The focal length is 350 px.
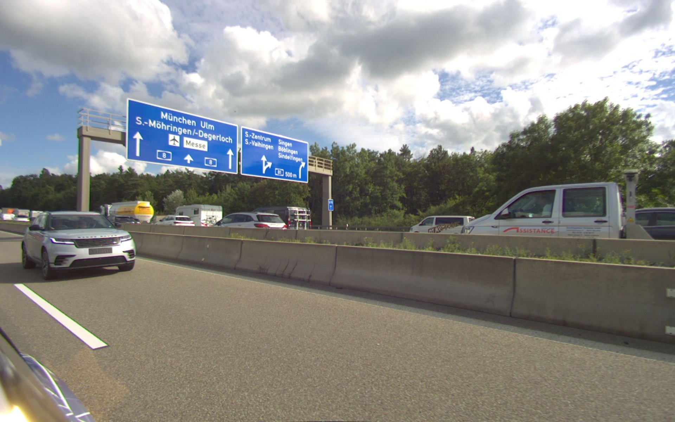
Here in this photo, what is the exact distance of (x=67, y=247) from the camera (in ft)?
33.5

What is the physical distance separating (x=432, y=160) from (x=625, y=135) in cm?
3831

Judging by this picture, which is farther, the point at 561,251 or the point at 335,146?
the point at 335,146

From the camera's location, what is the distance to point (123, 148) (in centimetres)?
2441

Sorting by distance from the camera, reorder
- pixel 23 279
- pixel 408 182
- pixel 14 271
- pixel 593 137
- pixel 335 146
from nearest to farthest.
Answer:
pixel 23 279
pixel 14 271
pixel 593 137
pixel 335 146
pixel 408 182

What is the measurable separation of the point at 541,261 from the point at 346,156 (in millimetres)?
43863

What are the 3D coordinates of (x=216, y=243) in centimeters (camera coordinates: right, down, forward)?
(-350, 99, 1061)

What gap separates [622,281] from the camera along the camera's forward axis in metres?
4.36

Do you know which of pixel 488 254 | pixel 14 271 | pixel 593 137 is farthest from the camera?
pixel 593 137

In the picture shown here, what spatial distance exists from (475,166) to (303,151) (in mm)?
35688

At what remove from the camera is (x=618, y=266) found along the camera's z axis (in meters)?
4.40

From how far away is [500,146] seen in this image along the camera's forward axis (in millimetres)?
36155

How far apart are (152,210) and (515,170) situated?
40.8 metres

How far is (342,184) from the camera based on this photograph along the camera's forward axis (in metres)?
49.8

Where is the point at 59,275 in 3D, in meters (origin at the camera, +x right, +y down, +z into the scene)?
(-7.04, 1.66, 9.05)

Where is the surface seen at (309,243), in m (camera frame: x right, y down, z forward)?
(-0.63, 0.88, 9.51)

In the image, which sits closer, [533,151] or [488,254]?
[488,254]

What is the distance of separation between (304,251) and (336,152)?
41.0 metres

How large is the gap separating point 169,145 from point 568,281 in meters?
27.7

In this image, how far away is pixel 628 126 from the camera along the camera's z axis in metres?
28.3

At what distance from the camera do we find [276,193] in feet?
170

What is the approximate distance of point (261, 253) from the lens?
30.0 feet

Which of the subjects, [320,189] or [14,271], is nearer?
[14,271]
